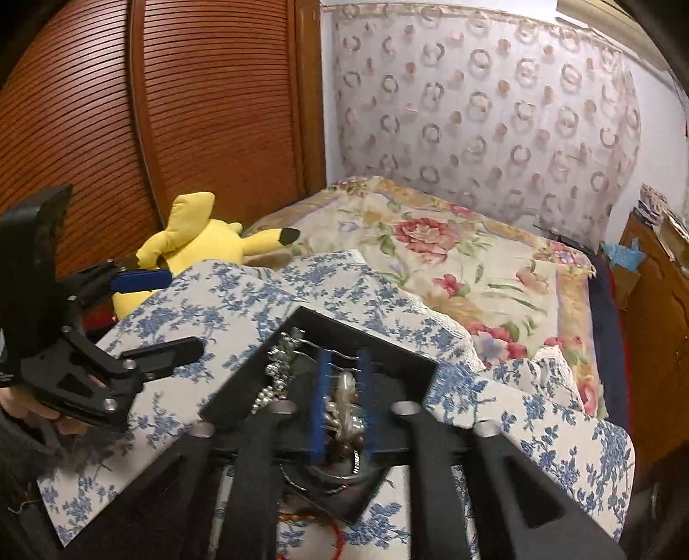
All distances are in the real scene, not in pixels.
- How much is the distance from point (229, 291) to point (371, 232)?
- 72.4cm.
- Point (229, 291) is how far from the camera?
- 33.5cm.
- Range to point (371, 232)?
- 97.4cm.
- Could you work out the distance between point (231, 313) and point (223, 440)?
- 26.3cm.
- Say how far point (115, 309) is from point (197, 302).
- 39.0cm.
